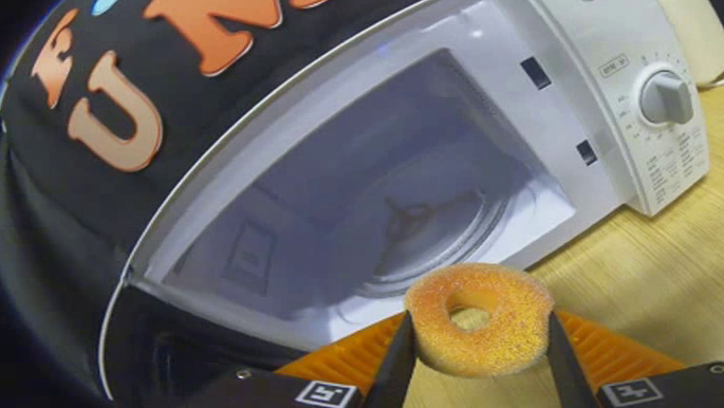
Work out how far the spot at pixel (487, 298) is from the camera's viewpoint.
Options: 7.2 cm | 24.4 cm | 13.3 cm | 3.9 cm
13.3 cm
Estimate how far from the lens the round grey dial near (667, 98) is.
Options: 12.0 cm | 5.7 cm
12.0 cm
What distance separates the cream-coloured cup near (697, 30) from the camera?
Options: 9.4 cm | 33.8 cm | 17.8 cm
17.8 cm
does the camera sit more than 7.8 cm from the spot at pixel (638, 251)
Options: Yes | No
Yes
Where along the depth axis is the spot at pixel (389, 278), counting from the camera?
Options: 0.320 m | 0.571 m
0.320 m
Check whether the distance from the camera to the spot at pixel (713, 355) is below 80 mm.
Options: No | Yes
No
